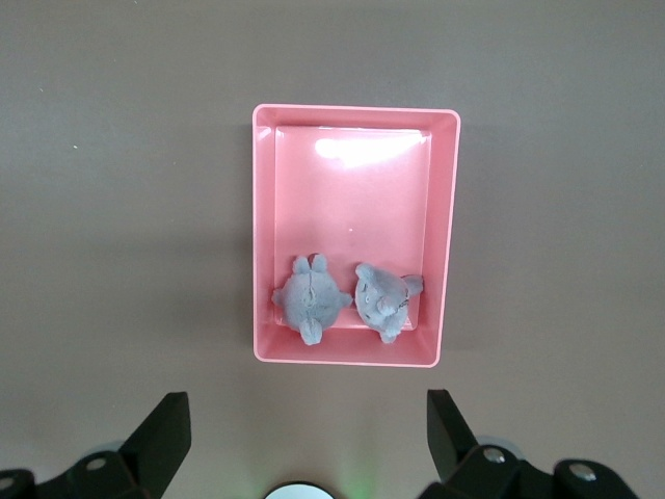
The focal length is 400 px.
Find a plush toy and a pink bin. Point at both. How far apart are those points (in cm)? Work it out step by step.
Plush toy: pixel (310, 298), depth ≈ 53.6 cm
Pink bin: pixel (354, 182), depth ≈ 57.3 cm
Difference across the image ≈ 17.2 cm
Depth difference = 57.3 − 53.6 = 3.7 cm
Total distance = √(difference across the image² + depth difference²) = √(17.2² + 3.7²) = 17.6 cm
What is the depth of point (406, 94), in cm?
54.7
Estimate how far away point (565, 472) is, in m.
0.10
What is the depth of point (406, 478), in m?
0.67
